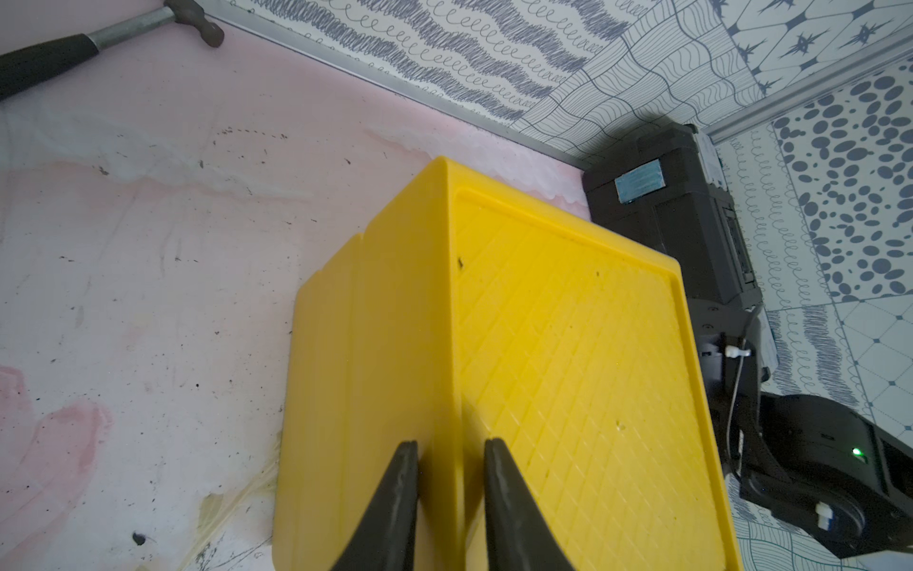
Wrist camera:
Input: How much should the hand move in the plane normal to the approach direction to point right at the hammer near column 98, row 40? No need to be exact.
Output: 26 centimeters to the left, then 13 centimeters up
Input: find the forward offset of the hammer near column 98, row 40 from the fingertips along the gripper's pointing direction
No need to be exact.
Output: approx. 22 centimeters
